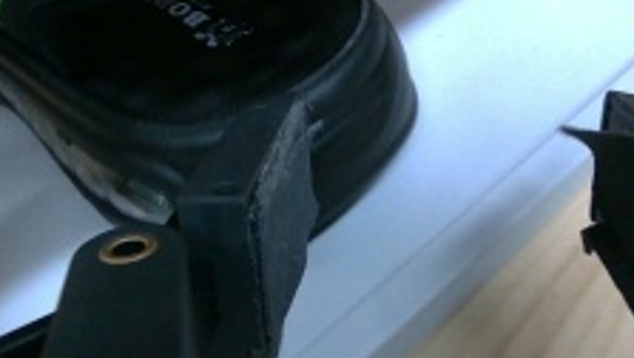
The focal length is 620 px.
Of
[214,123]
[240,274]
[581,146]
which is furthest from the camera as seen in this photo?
[581,146]

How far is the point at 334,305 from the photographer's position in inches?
4.80

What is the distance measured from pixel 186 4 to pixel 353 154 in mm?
48

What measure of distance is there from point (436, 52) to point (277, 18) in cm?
4.9

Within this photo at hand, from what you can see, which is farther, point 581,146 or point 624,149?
point 581,146

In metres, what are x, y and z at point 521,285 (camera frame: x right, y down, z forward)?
(0.044, 0.023, 0.128)

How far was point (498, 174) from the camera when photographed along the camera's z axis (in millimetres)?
133

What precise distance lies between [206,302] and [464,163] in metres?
0.08

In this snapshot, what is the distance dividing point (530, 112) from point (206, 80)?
75 millimetres

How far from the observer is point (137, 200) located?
4.80 inches

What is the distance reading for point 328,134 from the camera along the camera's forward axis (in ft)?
0.38

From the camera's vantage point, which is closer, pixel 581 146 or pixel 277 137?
pixel 277 137

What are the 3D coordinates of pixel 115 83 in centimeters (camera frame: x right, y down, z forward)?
(-3.7, -1.8, 12.2)

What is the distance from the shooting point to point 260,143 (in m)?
0.09

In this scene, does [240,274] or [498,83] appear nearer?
[240,274]

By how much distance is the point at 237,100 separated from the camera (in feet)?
0.37

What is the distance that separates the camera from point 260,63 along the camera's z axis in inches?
4.73

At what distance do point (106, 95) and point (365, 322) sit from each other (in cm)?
6.4

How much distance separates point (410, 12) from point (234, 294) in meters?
0.11

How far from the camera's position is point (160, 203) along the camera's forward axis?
0.388ft

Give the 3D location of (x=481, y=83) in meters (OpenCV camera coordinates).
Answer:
(0.041, -0.024, 0.149)

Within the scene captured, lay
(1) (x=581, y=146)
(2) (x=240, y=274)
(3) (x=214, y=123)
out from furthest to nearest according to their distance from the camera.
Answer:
(1) (x=581, y=146) → (3) (x=214, y=123) → (2) (x=240, y=274)

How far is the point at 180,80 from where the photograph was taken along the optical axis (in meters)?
0.12
